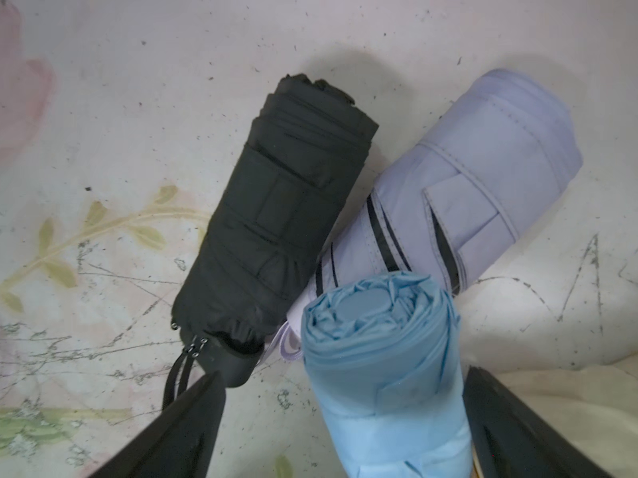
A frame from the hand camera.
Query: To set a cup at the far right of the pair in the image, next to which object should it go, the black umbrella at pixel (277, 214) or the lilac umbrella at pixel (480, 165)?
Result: the lilac umbrella
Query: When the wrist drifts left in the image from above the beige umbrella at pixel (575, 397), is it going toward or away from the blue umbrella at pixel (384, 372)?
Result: toward
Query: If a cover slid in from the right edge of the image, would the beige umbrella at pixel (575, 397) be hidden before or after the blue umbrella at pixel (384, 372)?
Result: before
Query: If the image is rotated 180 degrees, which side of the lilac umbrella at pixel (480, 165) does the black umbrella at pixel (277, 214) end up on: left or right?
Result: right
